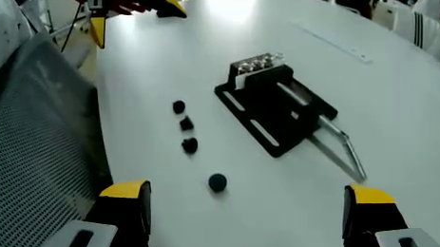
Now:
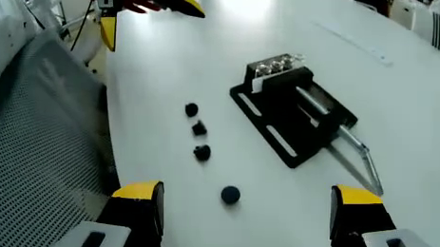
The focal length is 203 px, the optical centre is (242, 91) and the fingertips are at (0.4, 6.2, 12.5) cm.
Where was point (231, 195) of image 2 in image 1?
[218, 182]
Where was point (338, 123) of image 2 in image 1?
[317, 114]
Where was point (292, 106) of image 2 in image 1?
[273, 101]
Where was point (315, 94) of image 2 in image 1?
[296, 89]
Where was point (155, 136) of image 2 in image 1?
[144, 131]
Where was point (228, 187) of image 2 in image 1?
[215, 175]
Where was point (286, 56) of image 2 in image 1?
[267, 55]
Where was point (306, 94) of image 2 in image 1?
[287, 89]
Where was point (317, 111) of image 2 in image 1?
[298, 104]
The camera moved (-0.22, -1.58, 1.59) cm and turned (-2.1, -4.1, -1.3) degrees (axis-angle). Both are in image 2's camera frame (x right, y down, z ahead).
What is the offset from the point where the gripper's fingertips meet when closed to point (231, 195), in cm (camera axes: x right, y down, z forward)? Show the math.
In image 1: (218, 182)
Lens distortion: too large to triangulate
Estimated depth ≈ 17.3 cm
Right of the camera ≈ -1.0 cm
Down from the camera ≈ 9.7 cm
From the fingertips = (right, down, depth) - fingertips = (-1.0, 9.7, 17.3) - (0.4, 6.2, 12.5) = (-1.4, 3.5, 4.8) cm
Between the fingers? no
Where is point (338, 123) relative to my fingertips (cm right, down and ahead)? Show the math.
In image 1: (317, 114)
Lens distortion: too large to triangulate
Estimated depth ≈ 21.1 cm
Right of the camera ≈ 10.9 cm
Down from the camera ≈ 3.7 cm
From the fingertips = (right, down, depth) - fingertips = (10.9, 3.7, 21.1) - (0.4, 6.2, 12.5) = (10.5, -2.5, 8.6) cm
Between the fingers? no
